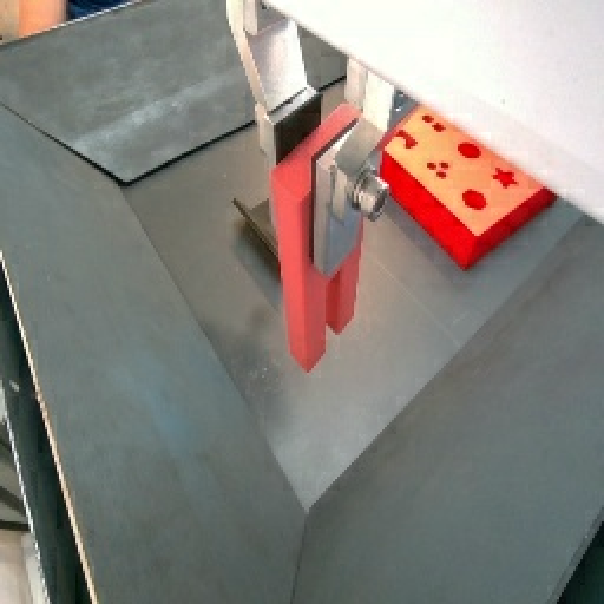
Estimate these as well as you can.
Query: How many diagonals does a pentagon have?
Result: A pentagon has five diagonals.
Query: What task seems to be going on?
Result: A robot gripper seems to be working with objects in a grey sloped-sided bin, though the exact goal isn't clear.
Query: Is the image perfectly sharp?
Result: No, the image looks somewhat soft and low in resolution.
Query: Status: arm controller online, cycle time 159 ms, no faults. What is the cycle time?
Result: 159 ms
Query: Camera distance of pixel column 515, row 487 in inches? Answer in JSON.
Result: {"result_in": 9.8}
Query: Distance to the board seen at column 473, row 175 exceeds distance to pixel column 588, row 345 by how much in inches? Answer in JSON.
Result: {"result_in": 8.8}
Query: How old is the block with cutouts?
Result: I can't tell its age from the photo.
